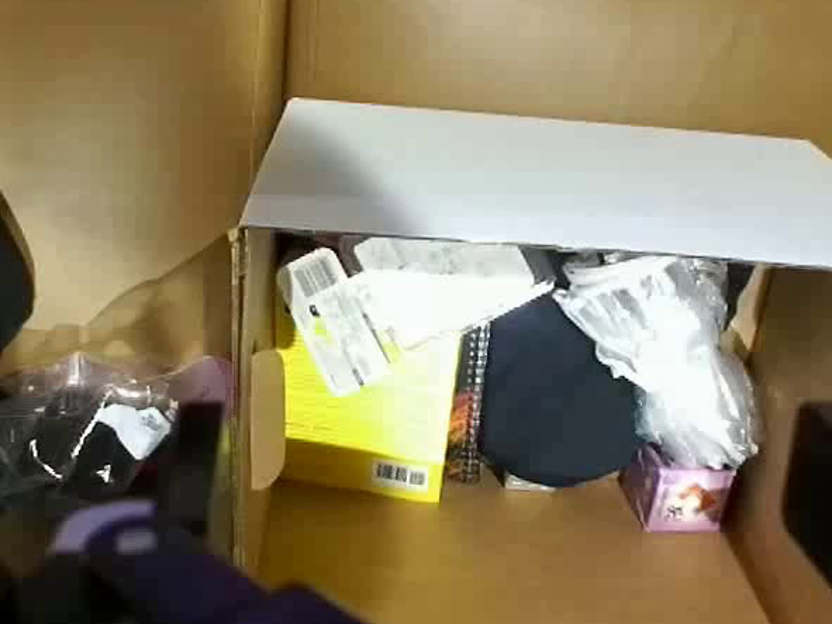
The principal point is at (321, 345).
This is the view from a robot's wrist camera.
If the camera's axes are x right, y down, z forward, what are the coordinates of the yellow pack relative to the camera, in cm? Answer: (4.7, 5.6, 81.5)
